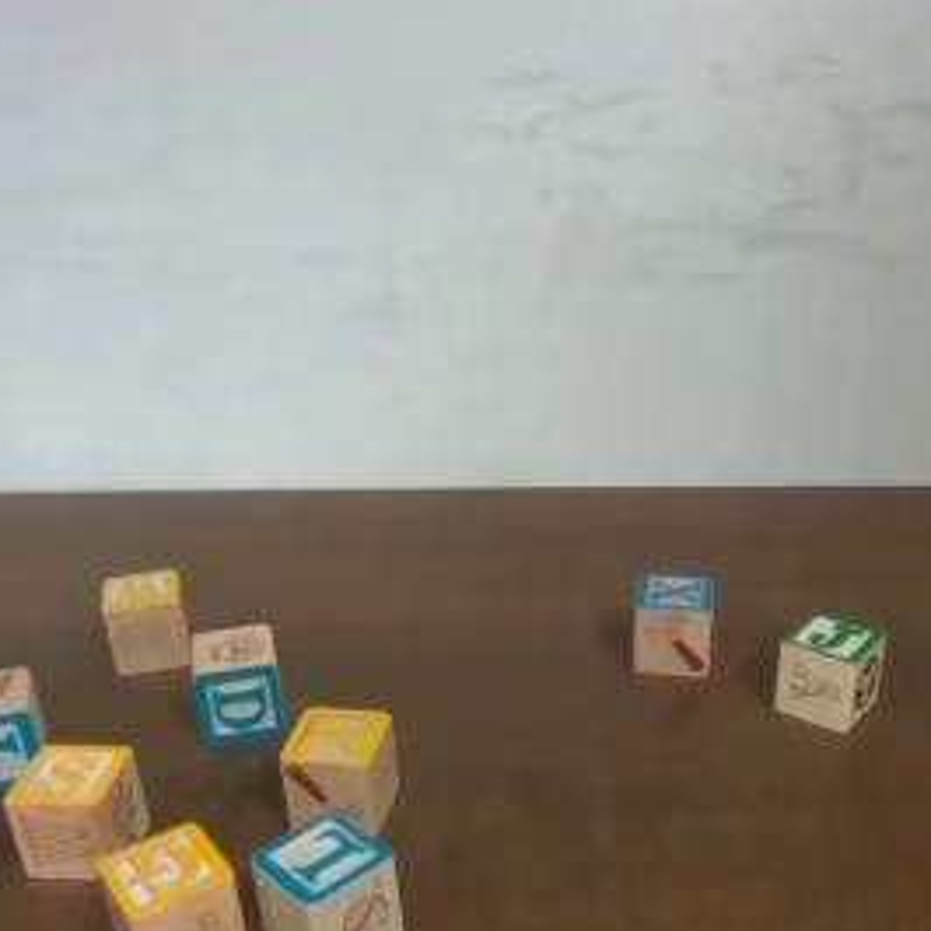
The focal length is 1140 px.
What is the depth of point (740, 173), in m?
0.553
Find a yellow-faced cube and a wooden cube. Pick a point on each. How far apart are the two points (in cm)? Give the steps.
Yellow-faced cube: at (75, 799), depth ≈ 34.9 cm
Wooden cube: at (330, 901), depth ≈ 31.2 cm
Difference across the image ≈ 8.9 cm
Depth difference = 34.9 - 31.2 = 3.7 cm
Distance = √(difference across the image² + depth difference²) = √(8.9² + 3.7²) = 9.6 cm
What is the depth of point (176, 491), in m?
0.640
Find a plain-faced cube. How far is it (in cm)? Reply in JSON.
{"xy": [176, 890], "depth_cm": 31.3}
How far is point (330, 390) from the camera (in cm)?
60.9
